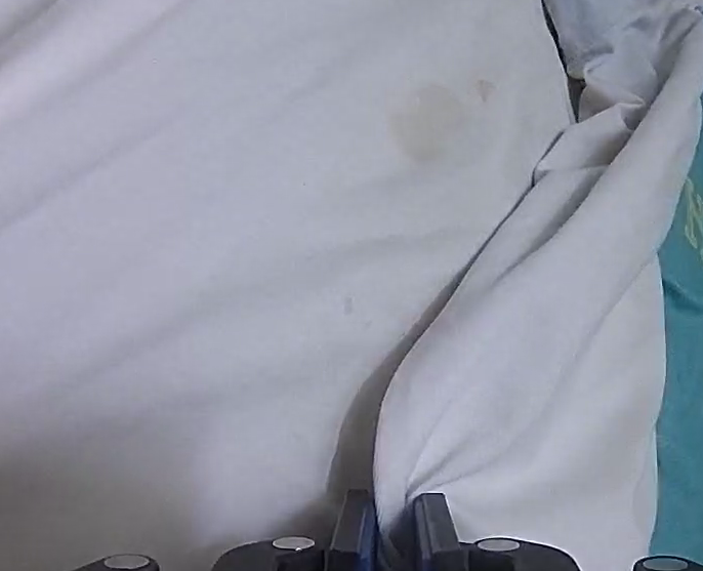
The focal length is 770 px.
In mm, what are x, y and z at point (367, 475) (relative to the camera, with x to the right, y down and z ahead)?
(3, 43, 173)

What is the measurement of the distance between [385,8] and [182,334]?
13.1 cm

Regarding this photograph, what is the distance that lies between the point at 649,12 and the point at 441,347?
249 mm

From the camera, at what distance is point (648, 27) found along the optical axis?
0.329 metres

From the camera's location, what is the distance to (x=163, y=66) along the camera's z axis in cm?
17.6

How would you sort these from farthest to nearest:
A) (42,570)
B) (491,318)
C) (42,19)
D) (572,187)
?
(572,187) → (491,318) → (42,19) → (42,570)

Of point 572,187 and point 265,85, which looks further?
point 572,187

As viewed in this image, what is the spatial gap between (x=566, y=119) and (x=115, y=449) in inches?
8.09

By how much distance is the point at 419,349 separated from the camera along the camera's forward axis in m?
0.180

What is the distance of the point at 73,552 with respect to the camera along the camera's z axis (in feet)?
0.437

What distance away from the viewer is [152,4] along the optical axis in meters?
0.178

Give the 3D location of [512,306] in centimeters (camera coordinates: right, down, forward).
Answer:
(4.1, 0.5, 19.2)

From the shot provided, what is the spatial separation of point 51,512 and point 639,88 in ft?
0.902

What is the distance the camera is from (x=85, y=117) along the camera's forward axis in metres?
0.160

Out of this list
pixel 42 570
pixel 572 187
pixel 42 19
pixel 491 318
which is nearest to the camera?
pixel 42 570

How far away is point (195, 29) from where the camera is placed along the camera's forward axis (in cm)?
18.4

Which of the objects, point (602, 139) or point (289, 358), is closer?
point (289, 358)

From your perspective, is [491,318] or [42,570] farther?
[491,318]

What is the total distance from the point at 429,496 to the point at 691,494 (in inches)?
8.12

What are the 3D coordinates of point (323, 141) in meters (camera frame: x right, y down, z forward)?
(-0.008, -0.038, 0.200)

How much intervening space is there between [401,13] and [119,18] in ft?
0.327

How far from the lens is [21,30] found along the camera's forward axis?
15.5cm

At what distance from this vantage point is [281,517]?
160 mm
